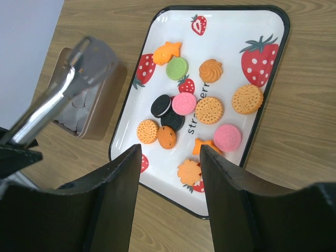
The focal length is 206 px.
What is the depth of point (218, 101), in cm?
33.7
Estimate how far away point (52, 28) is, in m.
0.666
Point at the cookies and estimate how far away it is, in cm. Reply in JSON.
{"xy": [209, 110], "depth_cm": 34.2}
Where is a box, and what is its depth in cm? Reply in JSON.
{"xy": [107, 113], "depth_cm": 45.5}
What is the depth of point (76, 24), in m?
0.583
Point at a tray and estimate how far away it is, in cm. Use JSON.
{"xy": [231, 31], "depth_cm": 35.2}
